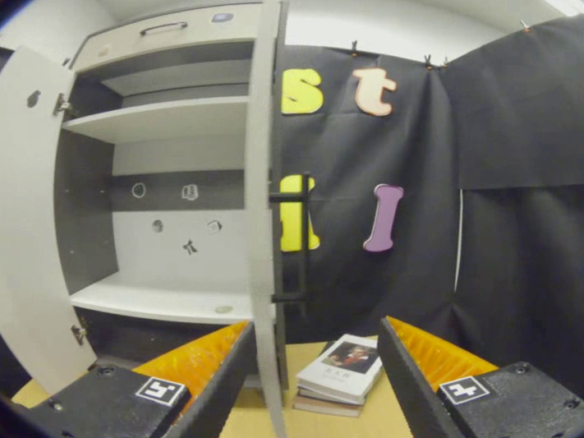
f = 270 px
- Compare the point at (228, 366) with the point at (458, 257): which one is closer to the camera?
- the point at (228, 366)
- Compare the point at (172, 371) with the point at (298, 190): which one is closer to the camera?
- the point at (172, 371)
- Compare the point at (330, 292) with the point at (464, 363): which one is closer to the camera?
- the point at (464, 363)
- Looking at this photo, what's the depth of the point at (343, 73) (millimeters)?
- 951 millimeters
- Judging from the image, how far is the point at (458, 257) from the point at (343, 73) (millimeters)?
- 1044 millimeters
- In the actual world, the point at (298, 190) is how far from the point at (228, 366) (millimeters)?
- 899 millimeters
